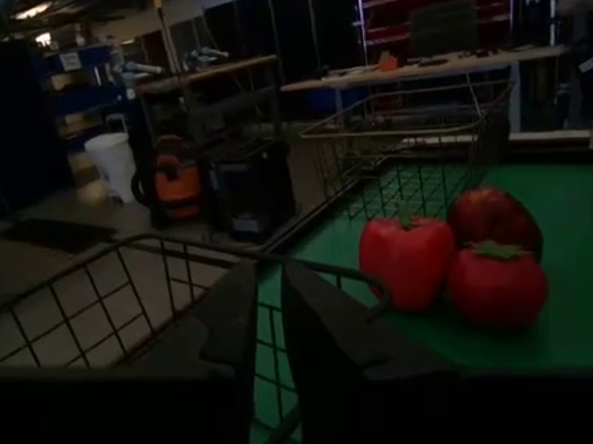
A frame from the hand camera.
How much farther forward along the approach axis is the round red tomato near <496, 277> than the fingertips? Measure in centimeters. 17.4 cm
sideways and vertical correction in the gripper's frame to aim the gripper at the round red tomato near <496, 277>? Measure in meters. right: 0.174 m / down: 0.095 m
